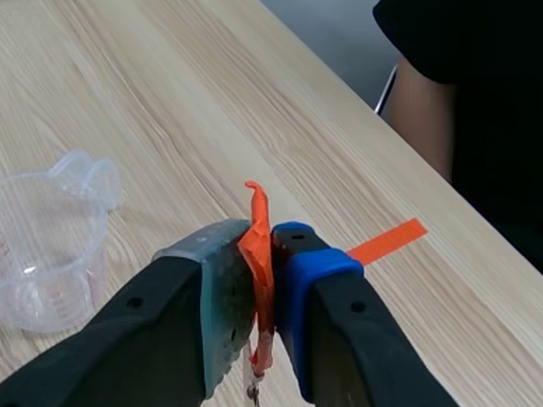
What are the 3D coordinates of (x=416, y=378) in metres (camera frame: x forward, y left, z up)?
(0.070, -0.019, -0.023)

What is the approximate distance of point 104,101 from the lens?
1.898 ft

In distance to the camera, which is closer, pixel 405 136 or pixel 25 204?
pixel 25 204

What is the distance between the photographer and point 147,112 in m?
0.574

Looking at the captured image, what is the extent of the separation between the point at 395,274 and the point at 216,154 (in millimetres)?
209

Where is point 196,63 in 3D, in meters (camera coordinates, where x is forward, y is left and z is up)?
(0.635, 0.084, 0.158)

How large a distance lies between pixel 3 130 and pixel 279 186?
26.5 cm

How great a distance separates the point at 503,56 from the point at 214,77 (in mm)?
310

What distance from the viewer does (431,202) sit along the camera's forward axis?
1.749 ft

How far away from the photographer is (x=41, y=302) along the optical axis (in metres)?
0.367

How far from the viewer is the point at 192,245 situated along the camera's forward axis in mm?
109

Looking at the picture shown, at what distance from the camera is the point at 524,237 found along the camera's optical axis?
2.079 ft

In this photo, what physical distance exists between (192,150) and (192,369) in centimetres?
45.7

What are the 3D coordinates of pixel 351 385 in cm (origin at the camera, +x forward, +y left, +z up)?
(7.6, -1.1, -2.6)

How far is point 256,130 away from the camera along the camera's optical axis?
574 mm

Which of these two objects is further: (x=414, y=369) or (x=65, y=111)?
(x=65, y=111)

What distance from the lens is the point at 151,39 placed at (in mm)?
654

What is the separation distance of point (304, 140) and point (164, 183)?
151 millimetres

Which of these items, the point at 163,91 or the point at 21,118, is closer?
the point at 21,118

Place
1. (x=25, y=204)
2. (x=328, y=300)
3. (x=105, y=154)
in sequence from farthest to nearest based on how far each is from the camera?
1. (x=105, y=154)
2. (x=25, y=204)
3. (x=328, y=300)

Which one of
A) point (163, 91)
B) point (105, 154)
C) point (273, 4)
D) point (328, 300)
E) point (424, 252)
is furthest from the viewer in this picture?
point (273, 4)

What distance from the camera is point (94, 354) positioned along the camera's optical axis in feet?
0.245

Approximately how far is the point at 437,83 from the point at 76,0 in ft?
1.468
